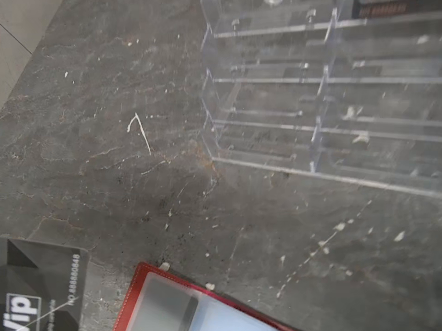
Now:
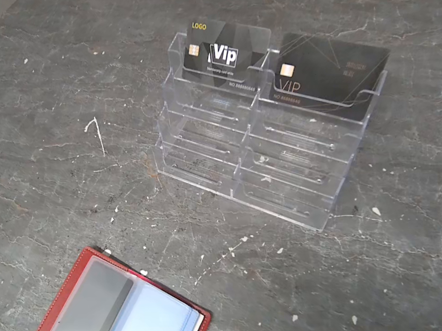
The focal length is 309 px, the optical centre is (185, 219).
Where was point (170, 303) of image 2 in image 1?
[246, 324]
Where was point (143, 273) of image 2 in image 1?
[209, 287]
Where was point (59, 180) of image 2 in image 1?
[108, 191]
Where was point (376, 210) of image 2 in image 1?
out of view
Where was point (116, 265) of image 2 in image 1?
[176, 281]
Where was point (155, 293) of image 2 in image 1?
[225, 312]
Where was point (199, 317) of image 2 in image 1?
out of view
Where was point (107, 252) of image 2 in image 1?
[165, 266]
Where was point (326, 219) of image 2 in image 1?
out of view
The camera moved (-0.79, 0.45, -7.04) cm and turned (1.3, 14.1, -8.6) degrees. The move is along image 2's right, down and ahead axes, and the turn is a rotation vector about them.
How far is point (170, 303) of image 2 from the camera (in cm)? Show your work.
Match in image 1: (246, 324)
Lens distortion: small, but non-square pixels can throw off triangulation
Depth by eye ≈ 30.4 cm
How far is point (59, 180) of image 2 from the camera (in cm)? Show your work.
Match in image 1: (108, 191)
Lens distortion: small
With the camera's turn undone = (108, 191) rotated by (-1.3, -14.1, 8.6) degrees = (26, 177)
Parallax in x = 26 - 59 = -33 px
Pixels from centre = 26 - 185 = -159 px
Depth = (focal length · move right - pixels from centre · move ahead) / parallax = (309 · (-0.79) - (-159) · (-7.04)) / (-33) = (-244.11 - 1119.36) / (-33) = -1363.47 / (-33) = 41.3 cm
